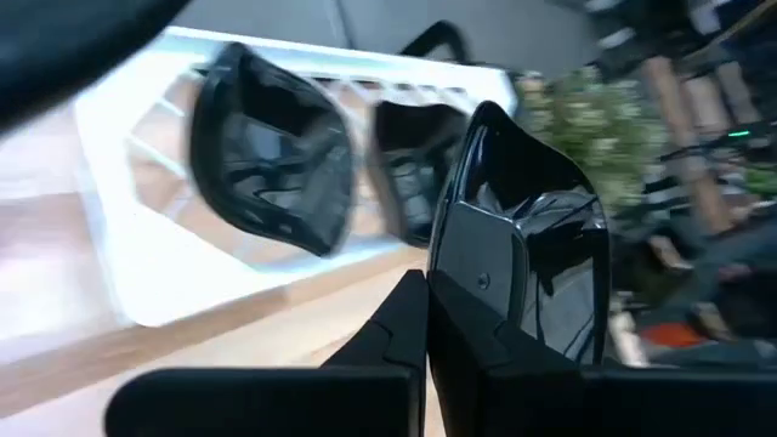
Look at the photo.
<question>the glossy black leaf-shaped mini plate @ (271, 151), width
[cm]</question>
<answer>Around 8.1 cm</answer>
